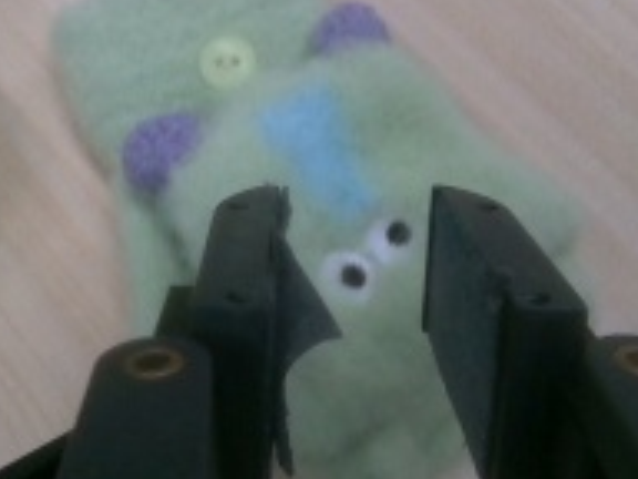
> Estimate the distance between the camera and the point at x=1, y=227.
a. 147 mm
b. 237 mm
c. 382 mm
a
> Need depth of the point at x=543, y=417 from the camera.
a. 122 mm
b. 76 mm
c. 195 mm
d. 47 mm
b
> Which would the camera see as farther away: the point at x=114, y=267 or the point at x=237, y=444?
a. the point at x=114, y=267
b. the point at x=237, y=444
a
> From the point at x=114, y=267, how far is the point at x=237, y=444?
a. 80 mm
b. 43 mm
a
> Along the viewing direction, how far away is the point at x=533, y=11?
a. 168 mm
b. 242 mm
a
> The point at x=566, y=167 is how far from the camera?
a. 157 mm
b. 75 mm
a
